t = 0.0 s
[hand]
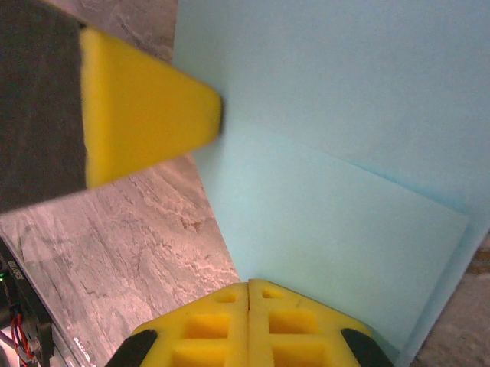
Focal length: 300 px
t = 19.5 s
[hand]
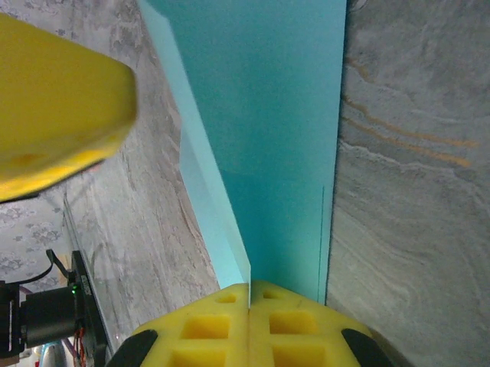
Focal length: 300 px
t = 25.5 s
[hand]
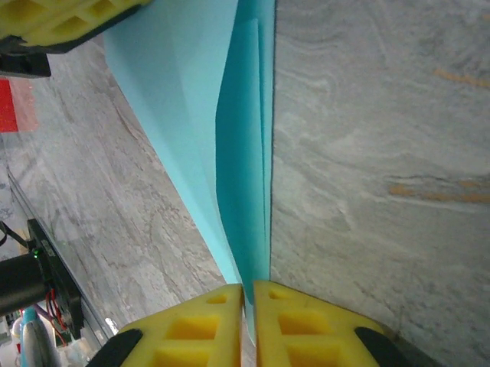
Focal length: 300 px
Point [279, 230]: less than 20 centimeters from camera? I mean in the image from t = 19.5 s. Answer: Yes
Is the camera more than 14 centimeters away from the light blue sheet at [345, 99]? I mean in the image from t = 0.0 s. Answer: No
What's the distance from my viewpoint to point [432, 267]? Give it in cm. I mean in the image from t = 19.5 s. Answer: 6.0 centimeters, roughly.
